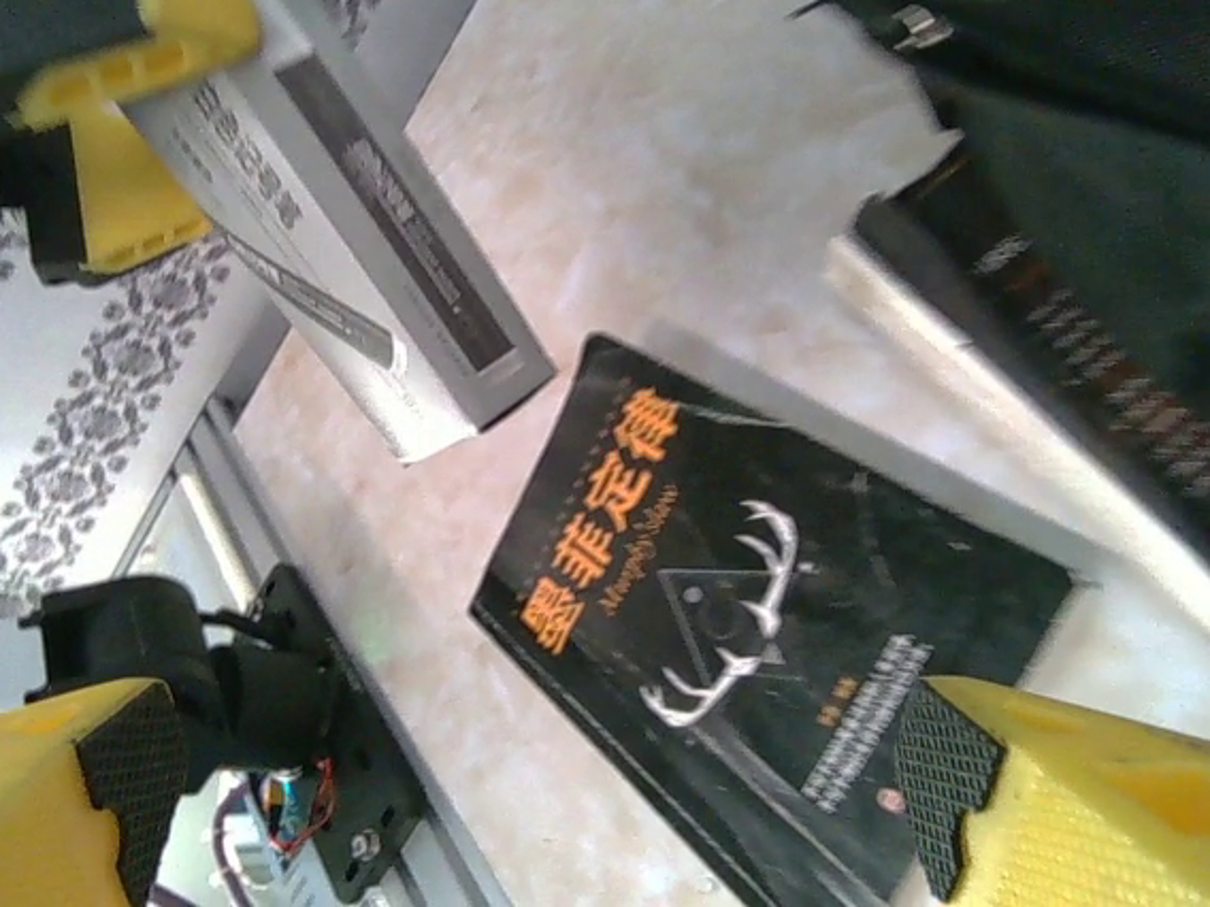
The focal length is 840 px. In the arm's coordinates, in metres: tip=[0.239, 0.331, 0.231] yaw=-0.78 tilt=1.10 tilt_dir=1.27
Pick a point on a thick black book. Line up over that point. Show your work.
Thick black book: at (714, 586)
Spot straight below the gripper: (1048, 773)
Offset right in the image ≈ -0.091 m
Offset up in the image ≈ 0.068 m
Image right, in the arm's axes = (cos(yaw), sin(yaw)) = (cos(-0.78), sin(-0.78)) = (0.711, -0.703)
Image up, in the arm's axes = (-sin(yaw), cos(yaw)) = (0.703, 0.711)
Move = offset right × image right + offset up × image up = -0.091 × (0.711, -0.703) + 0.068 × (0.703, 0.711) = (-0.017, 0.112) m
New position = tip + move = (0.239, 0.331) + (-0.017, 0.112) = (0.222, 0.443) m
Distance to move = √((-0.017)² + 0.112²) = 0.113 m
Lined up before the move (within 0.02 m)? 0.113 ≥ 0.02, so no
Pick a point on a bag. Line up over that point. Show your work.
Bag: at (1051, 11)
Spot straight below the gripper: (1048, 773)
Offset right in the image ≈ 0.067 m
Offset up in the image ≈ 0.153 m
Image right, in the arm's axes = (cos(yaw), sin(yaw)) = (cos(-0.78), sin(-0.78)) = (0.711, -0.703)
Image up, in the arm's axes = (-sin(yaw), cos(yaw)) = (0.703, 0.711)
Move = offset right × image right + offset up × image up = 0.067 × (0.711, -0.703) + 0.153 × (0.703, 0.711) = (0.155, 0.062) m
New position = tip + move = (0.239, 0.331) + (0.155, 0.062) = (0.394, 0.393) m
Distance to move = √(0.155² + 0.062²) = 0.167 m
Lined up before the move (within 0.02 m)? 0.167 ≥ 0.02, so no
